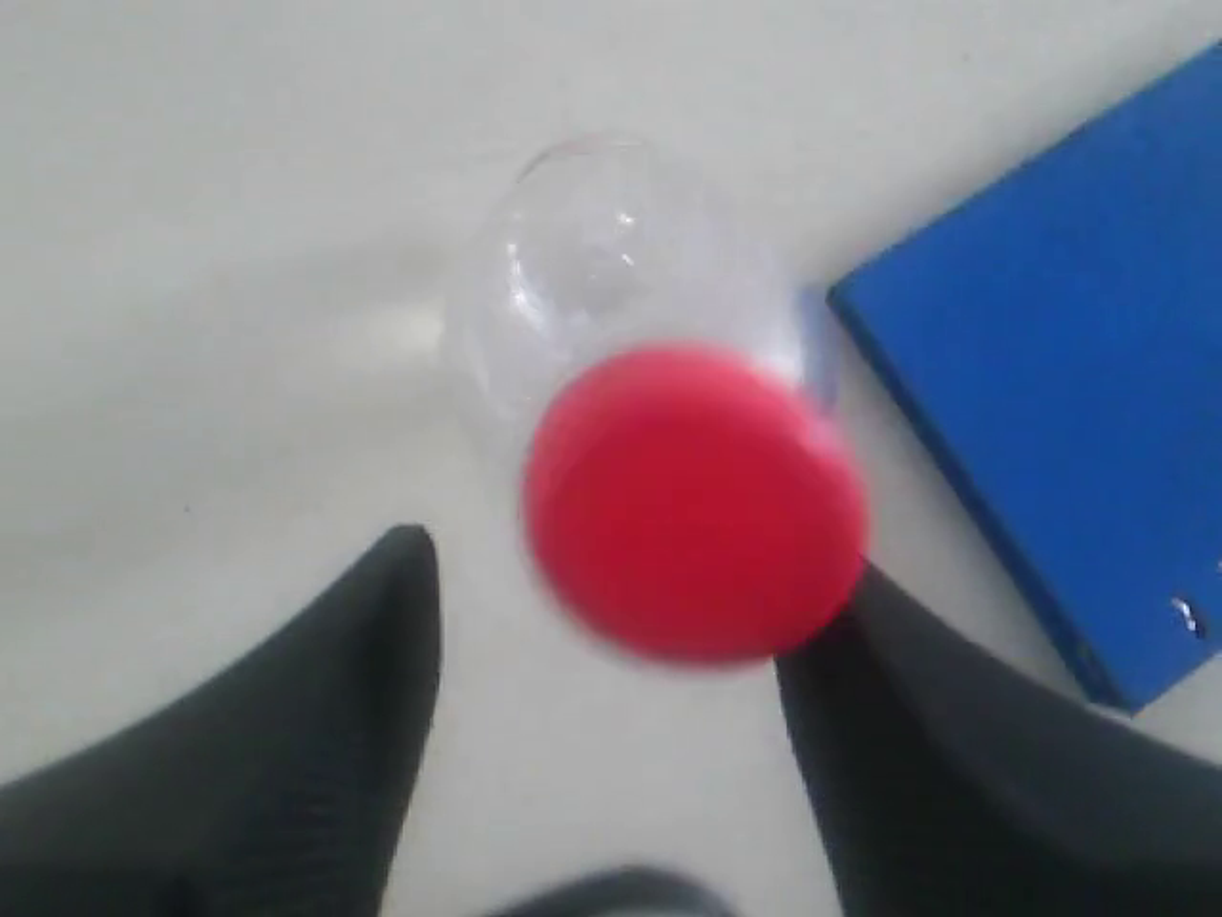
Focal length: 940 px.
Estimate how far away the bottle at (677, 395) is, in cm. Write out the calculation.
Real span ≈ 12.3 cm
Opposite edges: (503, 464), (828, 336)
Apparent span = sqrt((828 - 503)^2 + (464 - 336)^2) = 349 px
Depth = focal length * real span / apparent span = 940 * 12.3 / 349 = 33.1 cm
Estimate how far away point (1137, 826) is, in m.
0.063
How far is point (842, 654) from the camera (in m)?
0.096
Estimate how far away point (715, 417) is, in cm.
9.2
